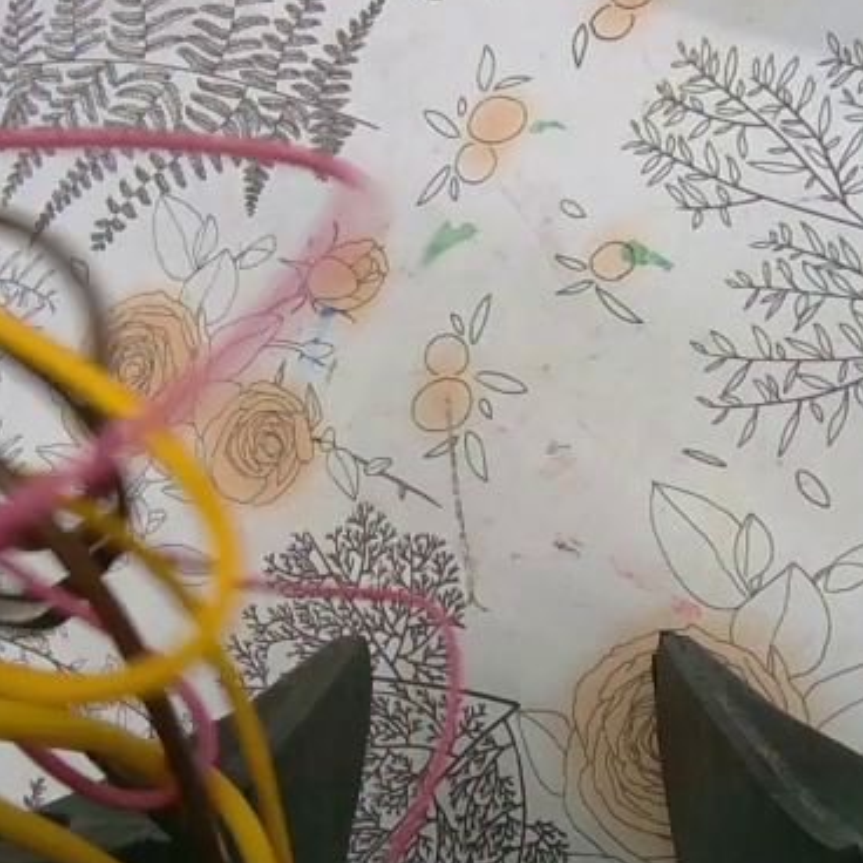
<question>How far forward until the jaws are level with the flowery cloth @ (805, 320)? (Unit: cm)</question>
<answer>~4.9 centimetres</answer>
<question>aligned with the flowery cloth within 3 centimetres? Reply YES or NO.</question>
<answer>NO</answer>
